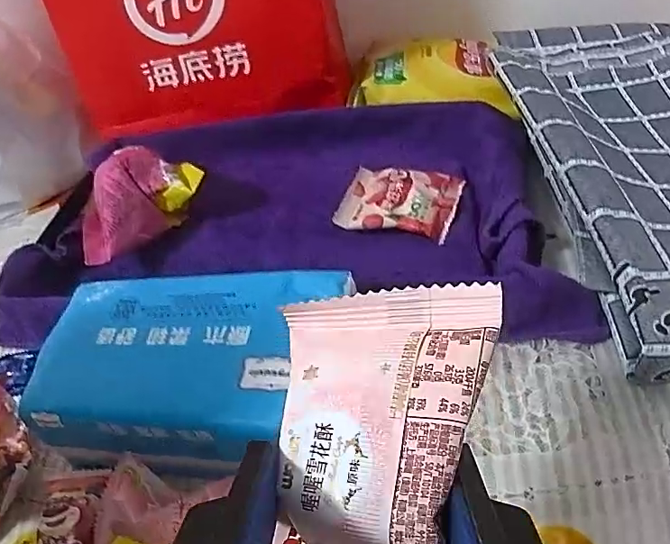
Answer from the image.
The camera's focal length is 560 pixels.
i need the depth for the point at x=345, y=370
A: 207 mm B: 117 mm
B
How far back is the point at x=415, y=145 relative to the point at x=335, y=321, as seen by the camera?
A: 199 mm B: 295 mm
B
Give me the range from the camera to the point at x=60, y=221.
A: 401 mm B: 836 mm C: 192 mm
A
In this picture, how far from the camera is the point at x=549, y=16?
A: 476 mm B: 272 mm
A
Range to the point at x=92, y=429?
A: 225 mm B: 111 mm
A
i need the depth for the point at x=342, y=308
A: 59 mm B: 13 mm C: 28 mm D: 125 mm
D
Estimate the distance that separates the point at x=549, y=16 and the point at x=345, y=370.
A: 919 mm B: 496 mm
B
